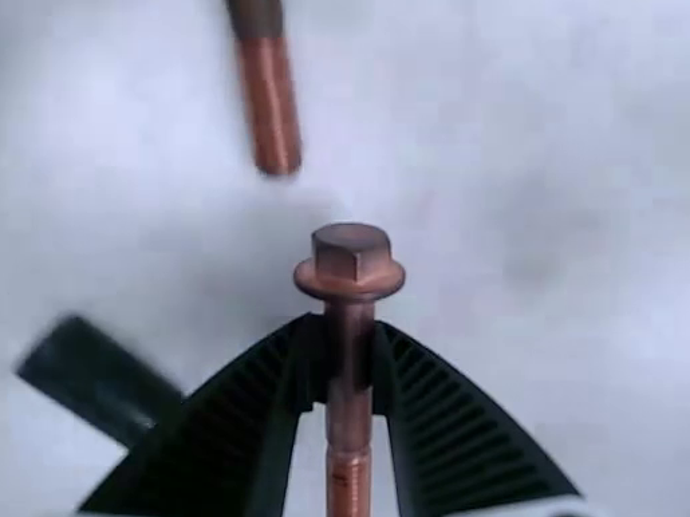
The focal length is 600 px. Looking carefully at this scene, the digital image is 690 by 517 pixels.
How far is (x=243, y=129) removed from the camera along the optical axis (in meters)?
0.12

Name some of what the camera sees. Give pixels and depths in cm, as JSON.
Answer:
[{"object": "blurred dark bar", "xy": [94, 378], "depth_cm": 13.7}, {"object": "copper bolt", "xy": [350, 272], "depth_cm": 11.6}]

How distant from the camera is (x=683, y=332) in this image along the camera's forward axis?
0.470 ft

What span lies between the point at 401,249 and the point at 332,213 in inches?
0.69

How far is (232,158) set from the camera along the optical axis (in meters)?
0.13

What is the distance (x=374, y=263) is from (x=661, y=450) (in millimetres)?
107

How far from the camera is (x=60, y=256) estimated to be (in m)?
0.14

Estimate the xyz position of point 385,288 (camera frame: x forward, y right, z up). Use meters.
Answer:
(0.119, 0.008, -0.006)

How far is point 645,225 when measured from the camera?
0.13 metres

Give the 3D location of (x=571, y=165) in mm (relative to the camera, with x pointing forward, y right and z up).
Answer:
(124, 47, 19)

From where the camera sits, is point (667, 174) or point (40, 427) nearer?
point (667, 174)

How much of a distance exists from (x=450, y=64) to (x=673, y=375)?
0.10 metres

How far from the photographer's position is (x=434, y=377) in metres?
0.11

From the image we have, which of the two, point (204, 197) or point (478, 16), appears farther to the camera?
point (204, 197)

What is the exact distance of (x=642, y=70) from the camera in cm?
11.4

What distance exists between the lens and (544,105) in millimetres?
118

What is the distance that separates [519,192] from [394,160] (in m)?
0.03

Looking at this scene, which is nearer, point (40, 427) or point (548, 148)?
point (548, 148)
